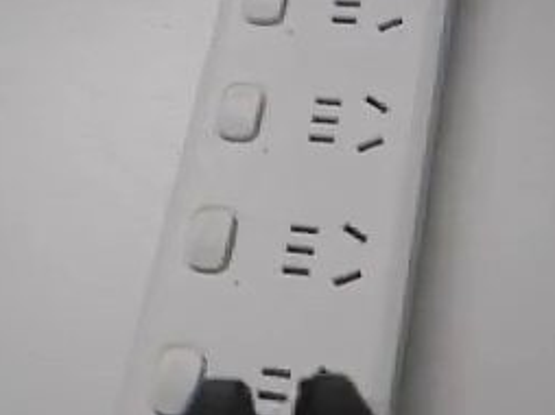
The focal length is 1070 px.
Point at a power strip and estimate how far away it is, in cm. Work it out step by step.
Pixel: (289, 239)
Edge pixels: (192, 126), (424, 186)
Apparent span = √((424 − 192)² + (186 − 126)²) = 240 px
Actual span ≈ 7.3 cm
Depth = focal length × actual span / apparent span = 1070 × 7.3 / 240 = 32.5 cm
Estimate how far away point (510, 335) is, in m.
0.31
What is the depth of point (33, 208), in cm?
35.0
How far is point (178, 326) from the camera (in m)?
0.29
